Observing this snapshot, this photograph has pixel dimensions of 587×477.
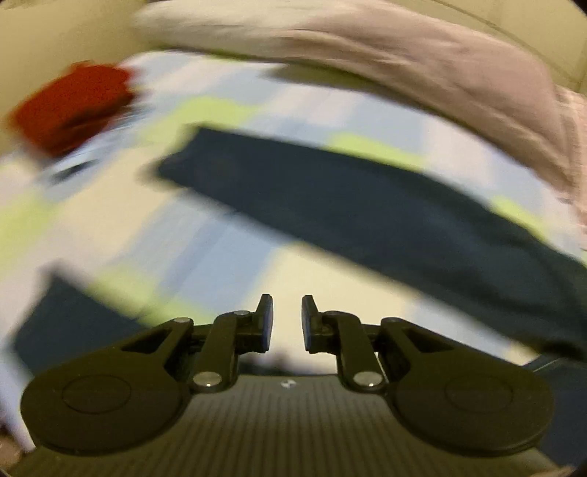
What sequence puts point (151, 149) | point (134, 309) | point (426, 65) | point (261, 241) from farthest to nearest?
point (426, 65)
point (151, 149)
point (261, 241)
point (134, 309)

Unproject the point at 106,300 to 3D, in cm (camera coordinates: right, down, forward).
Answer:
(-18.0, 6.3, 22.2)

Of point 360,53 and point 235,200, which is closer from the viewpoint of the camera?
point 235,200

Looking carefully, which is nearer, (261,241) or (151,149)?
(261,241)

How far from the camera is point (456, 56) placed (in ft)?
1.294

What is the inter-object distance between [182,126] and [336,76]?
0.347m

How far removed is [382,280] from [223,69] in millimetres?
551

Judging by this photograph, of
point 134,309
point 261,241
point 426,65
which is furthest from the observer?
point 426,65

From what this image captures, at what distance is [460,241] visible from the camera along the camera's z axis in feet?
0.949

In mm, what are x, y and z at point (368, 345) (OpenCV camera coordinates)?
(25, 34, 79)

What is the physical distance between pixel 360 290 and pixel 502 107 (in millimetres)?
489

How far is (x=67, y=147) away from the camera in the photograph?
0.988 ft

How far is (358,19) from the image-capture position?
0.402 m

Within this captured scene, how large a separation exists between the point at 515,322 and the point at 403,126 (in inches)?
14.26

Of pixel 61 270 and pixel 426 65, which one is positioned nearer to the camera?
pixel 61 270

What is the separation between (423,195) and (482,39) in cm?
50.7

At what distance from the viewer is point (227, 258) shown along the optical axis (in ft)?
0.844

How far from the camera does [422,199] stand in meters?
0.335

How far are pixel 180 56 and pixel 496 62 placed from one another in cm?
77.0

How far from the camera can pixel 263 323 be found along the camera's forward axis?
4.04 inches

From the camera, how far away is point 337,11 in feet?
1.347

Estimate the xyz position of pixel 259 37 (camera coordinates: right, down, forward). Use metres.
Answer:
(-0.069, -0.450, 0.505)

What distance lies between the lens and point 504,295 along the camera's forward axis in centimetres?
24.2
